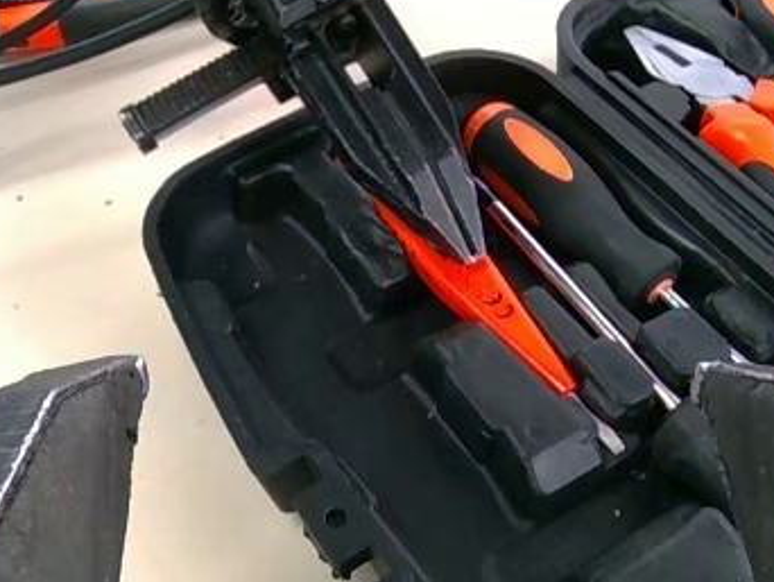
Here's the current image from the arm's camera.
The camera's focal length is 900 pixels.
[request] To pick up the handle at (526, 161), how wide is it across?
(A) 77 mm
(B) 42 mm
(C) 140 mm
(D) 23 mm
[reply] D
